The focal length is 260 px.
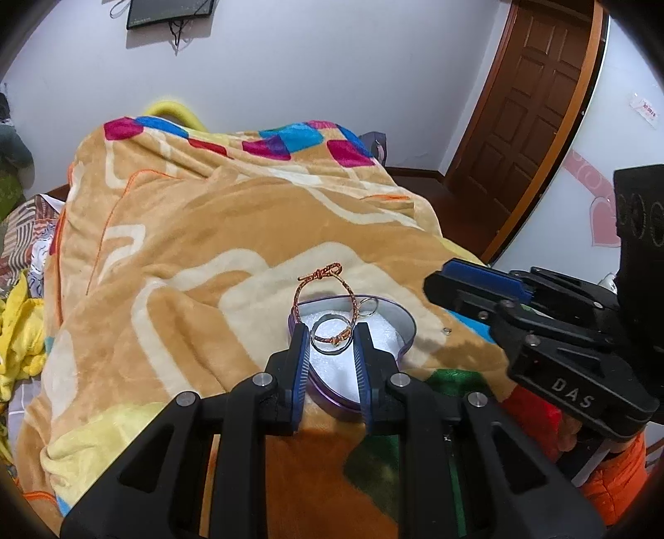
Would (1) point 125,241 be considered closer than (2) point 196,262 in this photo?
No

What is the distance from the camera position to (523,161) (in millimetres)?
1301

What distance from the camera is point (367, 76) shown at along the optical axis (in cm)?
117.4

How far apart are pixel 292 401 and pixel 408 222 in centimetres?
38.8

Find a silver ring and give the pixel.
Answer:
(331, 339)

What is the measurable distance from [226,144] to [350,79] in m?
1.032

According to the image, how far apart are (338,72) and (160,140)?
45.48 inches

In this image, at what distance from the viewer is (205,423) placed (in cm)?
6.2

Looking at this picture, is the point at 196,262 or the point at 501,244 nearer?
the point at 196,262

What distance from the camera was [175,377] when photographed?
145 mm

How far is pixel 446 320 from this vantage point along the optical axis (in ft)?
0.825

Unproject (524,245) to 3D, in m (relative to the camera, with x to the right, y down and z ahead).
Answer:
(0.914, -0.104, 0.967)

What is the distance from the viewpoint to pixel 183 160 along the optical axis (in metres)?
0.393

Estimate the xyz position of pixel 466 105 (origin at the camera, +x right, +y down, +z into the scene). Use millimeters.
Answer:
(1090, -1324, 1559)

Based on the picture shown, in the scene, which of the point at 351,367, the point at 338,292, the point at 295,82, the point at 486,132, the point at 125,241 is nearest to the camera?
the point at 351,367

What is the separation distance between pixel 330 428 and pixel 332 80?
1505 millimetres

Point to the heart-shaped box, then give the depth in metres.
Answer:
(405, 330), 0.201 metres

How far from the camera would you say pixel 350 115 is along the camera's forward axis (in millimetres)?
1360

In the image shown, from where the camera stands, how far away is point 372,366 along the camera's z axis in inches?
3.48
